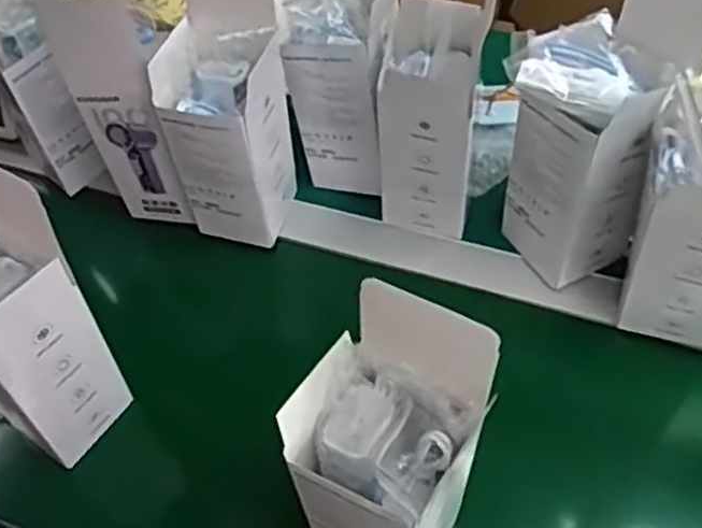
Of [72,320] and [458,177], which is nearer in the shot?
[72,320]

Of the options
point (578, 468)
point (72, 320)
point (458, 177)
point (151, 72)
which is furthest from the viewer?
point (578, 468)

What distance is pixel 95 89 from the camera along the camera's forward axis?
21.83 inches

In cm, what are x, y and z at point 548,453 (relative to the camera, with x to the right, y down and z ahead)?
(20.5, 19.7, 81.9)

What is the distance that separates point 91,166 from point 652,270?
0.487 m

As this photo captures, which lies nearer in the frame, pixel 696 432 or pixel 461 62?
pixel 461 62

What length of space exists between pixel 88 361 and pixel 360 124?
0.282m

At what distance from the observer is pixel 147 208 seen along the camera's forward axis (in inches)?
26.64

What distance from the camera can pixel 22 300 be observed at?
1.416 ft

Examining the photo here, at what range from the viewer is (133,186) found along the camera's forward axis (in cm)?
65.5

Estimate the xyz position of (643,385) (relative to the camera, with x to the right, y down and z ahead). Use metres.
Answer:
(0.253, 0.105, 0.687)

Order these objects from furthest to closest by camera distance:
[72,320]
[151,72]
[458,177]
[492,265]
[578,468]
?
[578,468], [492,265], [458,177], [151,72], [72,320]

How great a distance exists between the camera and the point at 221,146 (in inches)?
22.00

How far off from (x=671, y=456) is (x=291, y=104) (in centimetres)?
46.8

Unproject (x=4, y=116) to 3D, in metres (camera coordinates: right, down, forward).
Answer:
(-0.341, -0.145, 0.718)

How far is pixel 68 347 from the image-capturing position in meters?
0.492

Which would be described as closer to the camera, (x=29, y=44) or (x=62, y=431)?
(x=62, y=431)

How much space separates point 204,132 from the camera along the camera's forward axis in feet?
1.821

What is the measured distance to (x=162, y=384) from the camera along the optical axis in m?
0.735

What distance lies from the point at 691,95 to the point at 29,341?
43.1 cm

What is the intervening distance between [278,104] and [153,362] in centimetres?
29.9

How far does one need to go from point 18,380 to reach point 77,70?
230 millimetres

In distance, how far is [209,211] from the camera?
0.652 meters
